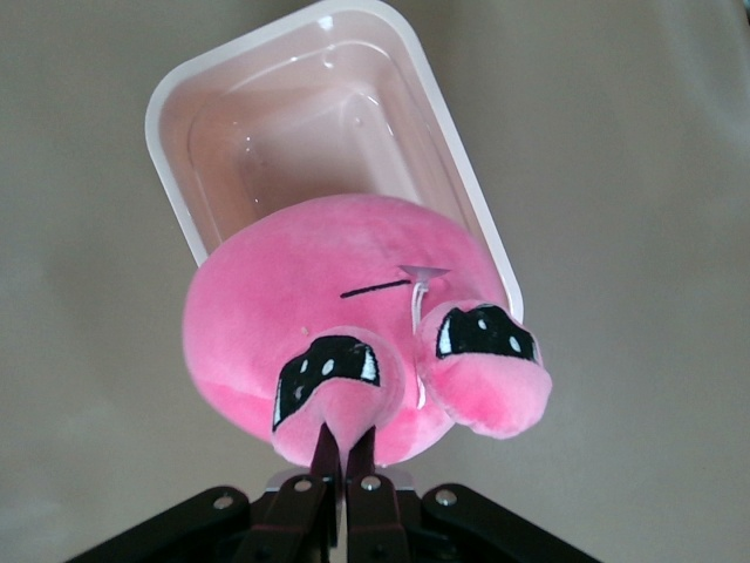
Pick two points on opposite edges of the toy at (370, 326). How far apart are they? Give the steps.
Physical size ≈ 15.1 cm
Endpoints: (189, 368), (503, 297)
Size in pixels = √((503 - 189)² + (368 - 297)²) = 322 px
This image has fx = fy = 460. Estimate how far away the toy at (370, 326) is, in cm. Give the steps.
Distance = focal length · physical size / size in pixels = 460 · 15.1 / 322 = 21.6 cm
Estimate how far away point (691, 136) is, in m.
0.504
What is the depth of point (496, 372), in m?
0.160
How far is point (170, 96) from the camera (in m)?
0.378
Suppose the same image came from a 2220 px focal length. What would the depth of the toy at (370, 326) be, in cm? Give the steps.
Distance = focal length · physical size / size in pixels = 2220 · 15.1 / 322 = 104.1 cm
